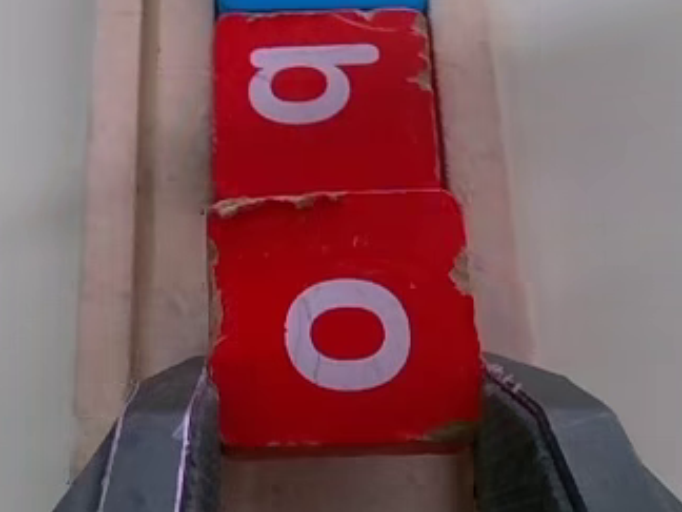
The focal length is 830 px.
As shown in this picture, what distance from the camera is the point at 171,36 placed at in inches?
5.23

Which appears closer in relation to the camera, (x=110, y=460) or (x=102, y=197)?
(x=110, y=460)

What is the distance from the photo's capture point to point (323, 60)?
0.116 m

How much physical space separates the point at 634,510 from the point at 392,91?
6.6cm

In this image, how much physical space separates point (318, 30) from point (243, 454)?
6.0 centimetres

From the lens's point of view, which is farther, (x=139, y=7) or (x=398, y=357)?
(x=139, y=7)

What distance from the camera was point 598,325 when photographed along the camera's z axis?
122 millimetres

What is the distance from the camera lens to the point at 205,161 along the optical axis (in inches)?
4.96

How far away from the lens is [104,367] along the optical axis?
112 mm

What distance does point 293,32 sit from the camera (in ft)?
0.386

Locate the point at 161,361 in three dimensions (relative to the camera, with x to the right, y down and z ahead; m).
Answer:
(-0.025, 0.015, 0.114)

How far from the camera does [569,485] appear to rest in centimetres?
7.0

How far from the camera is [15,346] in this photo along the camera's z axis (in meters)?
0.114

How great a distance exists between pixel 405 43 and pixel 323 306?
4.3 centimetres

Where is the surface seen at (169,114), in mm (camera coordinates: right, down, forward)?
(-27, -22, 128)

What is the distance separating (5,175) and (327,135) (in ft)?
0.166

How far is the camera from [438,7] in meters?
0.139

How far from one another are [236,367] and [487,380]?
28mm

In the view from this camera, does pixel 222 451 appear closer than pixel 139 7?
Yes

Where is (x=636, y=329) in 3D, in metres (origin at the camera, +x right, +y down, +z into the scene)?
(0.042, 0.011, 0.122)
